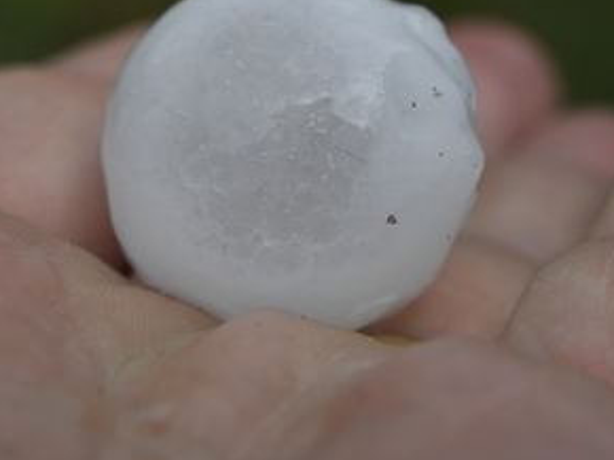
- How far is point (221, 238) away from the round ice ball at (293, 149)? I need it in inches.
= 0.5
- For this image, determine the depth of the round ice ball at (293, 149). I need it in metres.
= 0.261
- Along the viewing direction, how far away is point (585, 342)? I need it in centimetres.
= 23.8
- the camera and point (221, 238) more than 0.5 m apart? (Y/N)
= N
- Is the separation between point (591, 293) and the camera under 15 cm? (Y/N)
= N
